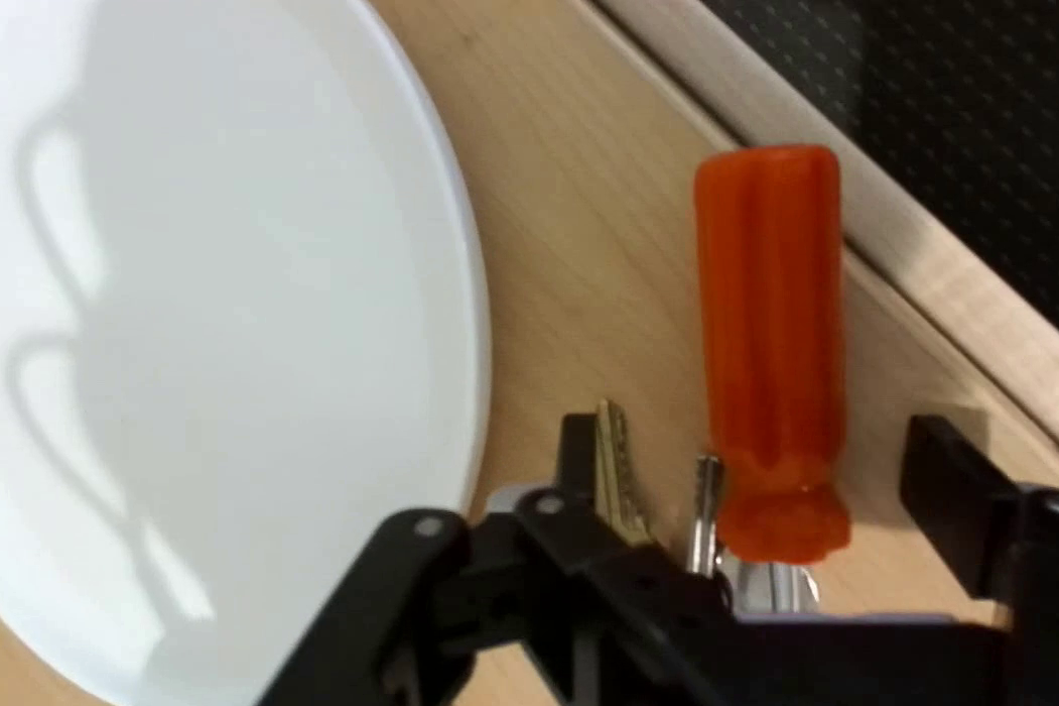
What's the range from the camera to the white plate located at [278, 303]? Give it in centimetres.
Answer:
21.6 cm
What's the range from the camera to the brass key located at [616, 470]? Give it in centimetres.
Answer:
18.1 cm
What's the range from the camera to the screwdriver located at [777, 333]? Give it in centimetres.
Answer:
15.5 cm
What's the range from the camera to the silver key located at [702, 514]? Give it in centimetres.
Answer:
17.8 cm
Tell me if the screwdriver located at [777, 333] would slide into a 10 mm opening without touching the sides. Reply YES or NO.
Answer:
NO
